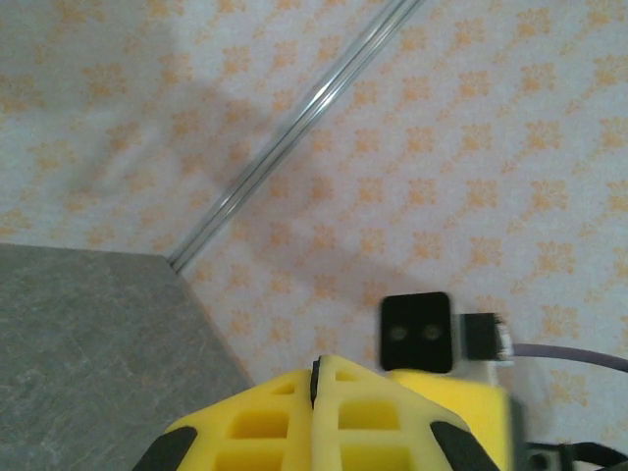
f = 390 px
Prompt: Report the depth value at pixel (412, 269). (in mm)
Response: 656 millimeters

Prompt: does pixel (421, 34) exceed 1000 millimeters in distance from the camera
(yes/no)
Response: No

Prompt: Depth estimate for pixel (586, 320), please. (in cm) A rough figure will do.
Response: 55 centimeters

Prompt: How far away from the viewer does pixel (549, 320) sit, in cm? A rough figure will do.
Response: 57 centimeters

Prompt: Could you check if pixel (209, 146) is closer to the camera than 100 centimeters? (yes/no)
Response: Yes

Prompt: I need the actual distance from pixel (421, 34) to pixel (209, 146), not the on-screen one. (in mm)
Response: 430 millimeters

